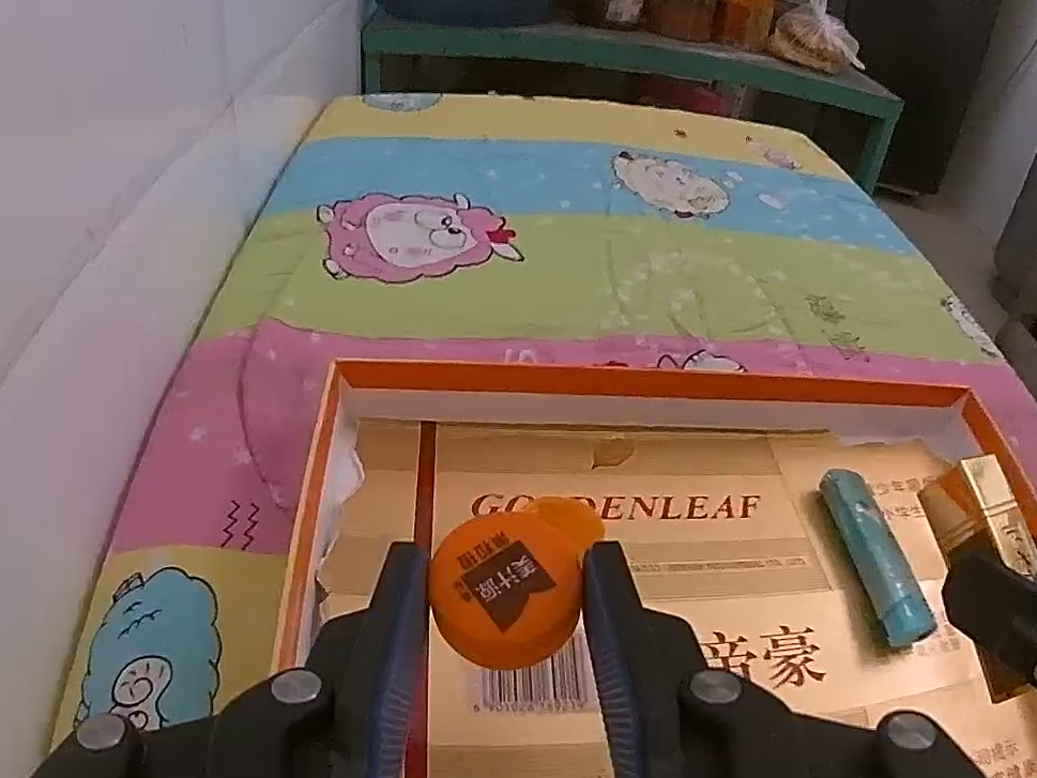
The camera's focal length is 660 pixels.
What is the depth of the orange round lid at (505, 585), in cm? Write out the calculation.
True span ≈ 3.0 cm
Edge pixels: (505, 512), (505, 669)
Span in pixels = 669 − 512 = 157 px
Depth = focal length × true span / span in pixels = 660 × 3.0 / 157 = 12.6 cm
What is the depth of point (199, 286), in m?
0.322
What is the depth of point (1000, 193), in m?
1.634
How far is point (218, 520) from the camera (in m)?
0.224
